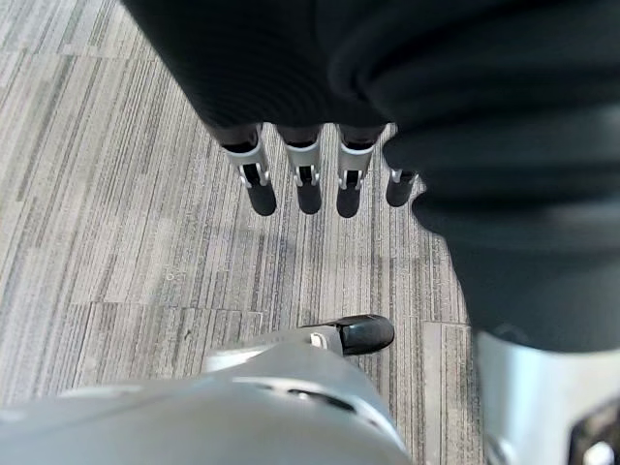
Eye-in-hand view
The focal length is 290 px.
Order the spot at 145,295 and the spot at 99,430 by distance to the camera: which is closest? the spot at 99,430
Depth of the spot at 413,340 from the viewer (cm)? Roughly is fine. approx. 52 centimeters
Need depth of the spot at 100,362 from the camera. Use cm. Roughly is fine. approx. 50 centimeters
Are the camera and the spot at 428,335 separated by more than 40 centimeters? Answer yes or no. yes
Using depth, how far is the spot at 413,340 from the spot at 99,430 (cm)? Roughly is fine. approx. 49 centimeters
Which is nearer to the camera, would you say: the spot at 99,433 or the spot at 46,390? the spot at 99,433
